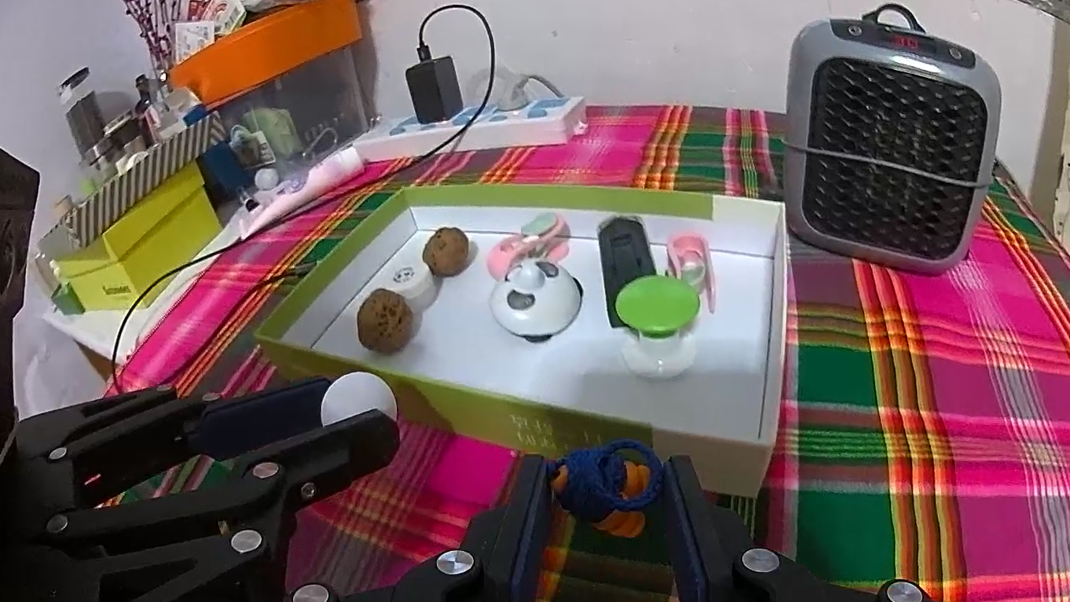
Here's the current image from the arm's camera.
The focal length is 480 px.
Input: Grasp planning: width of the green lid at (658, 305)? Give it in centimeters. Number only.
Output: 3.3
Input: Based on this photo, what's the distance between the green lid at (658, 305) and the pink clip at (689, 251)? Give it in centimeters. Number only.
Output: 6.4
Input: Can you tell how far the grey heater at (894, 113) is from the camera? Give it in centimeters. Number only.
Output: 18.0
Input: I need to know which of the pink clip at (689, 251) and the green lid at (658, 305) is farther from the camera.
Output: pink clip
